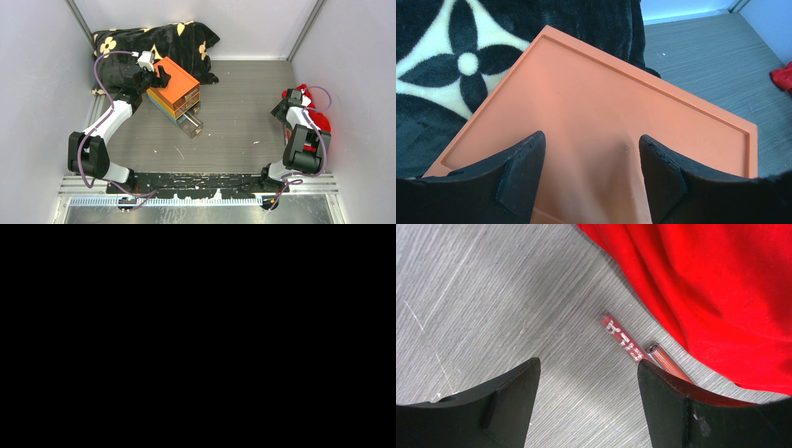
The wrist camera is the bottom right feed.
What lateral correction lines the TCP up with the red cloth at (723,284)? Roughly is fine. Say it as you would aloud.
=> right by seven centimetres
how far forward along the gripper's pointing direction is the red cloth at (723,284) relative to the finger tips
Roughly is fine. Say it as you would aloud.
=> one centimetre
